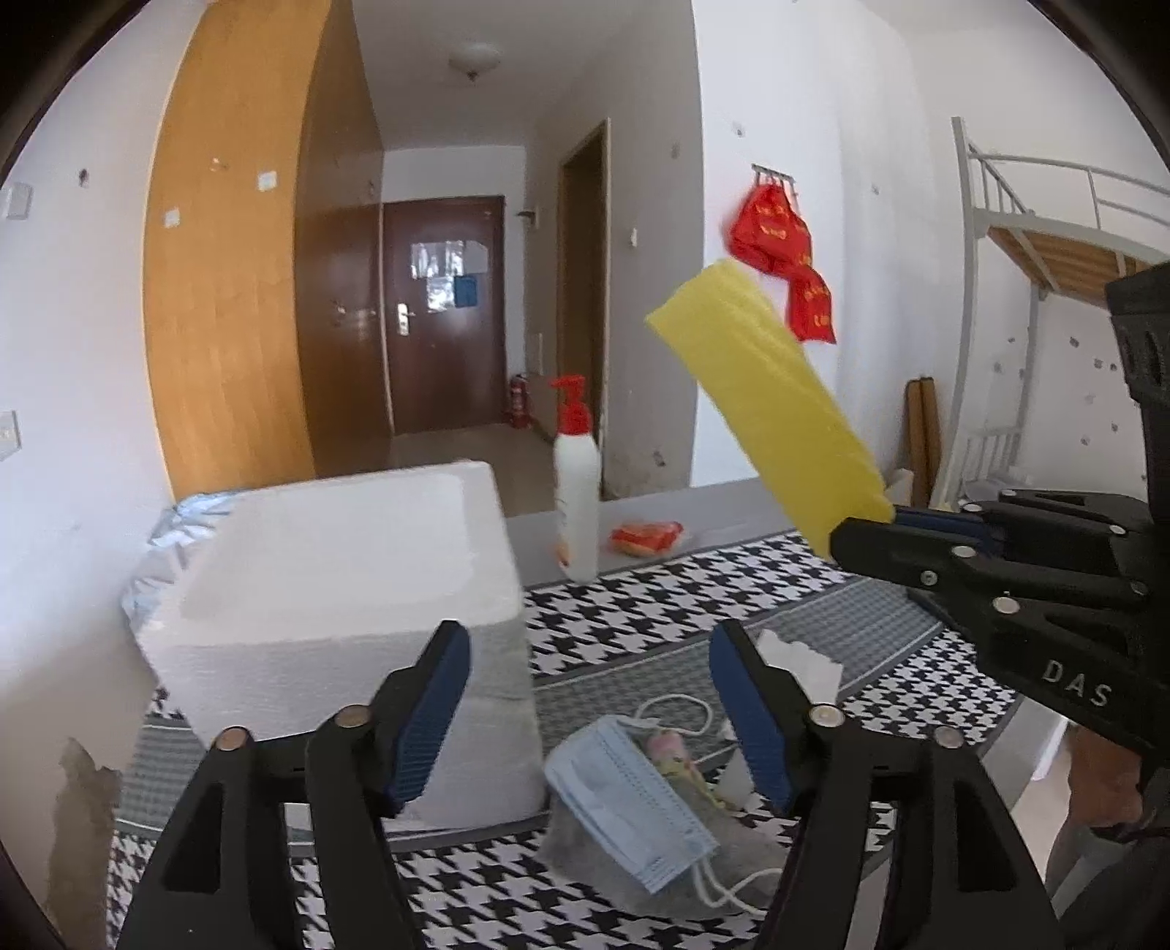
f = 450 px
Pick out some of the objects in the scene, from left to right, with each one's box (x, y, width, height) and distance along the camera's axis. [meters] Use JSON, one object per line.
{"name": "white foam box", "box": [140, 462, 405, 365], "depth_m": 0.150}
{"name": "brown door", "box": [384, 197, 123, 237], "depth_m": 3.304}
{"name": "red fire extinguisher", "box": [510, 374, 21, 55], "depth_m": 3.722}
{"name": "blue face mask", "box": [545, 715, 173, 179], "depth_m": 0.181}
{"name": "white pump bottle", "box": [551, 376, 50, 207], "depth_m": 0.401}
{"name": "brown door", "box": [558, 125, 51, 312], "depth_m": 2.447}
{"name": "red snack packet", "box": [609, 522, 75, 36], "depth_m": 0.492}
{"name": "white tissue", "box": [716, 630, 127, 179], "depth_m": 0.305}
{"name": "red bag", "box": [729, 182, 108, 161], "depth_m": 1.161}

